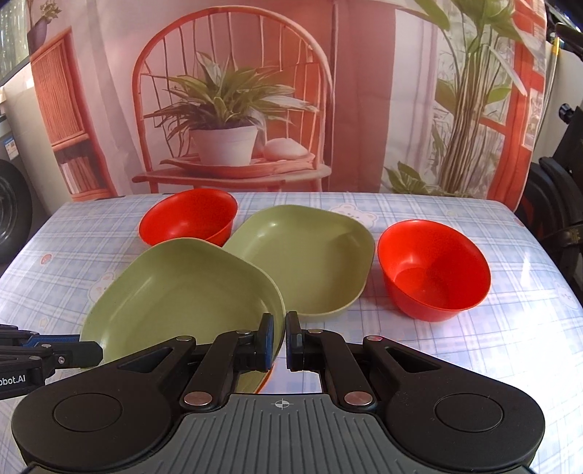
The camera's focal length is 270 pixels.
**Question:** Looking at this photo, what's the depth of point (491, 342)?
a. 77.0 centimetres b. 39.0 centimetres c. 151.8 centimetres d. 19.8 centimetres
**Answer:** d.

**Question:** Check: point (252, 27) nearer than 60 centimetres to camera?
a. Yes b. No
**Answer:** a.

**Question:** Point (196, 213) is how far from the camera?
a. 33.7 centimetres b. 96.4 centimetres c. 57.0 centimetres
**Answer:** a.

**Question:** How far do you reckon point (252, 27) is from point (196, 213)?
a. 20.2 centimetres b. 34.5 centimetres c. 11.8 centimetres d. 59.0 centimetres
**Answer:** b.

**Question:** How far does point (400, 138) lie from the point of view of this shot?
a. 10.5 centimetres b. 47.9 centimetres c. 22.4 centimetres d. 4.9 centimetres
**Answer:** b.

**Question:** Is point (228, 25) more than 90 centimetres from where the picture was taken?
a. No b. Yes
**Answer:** a.

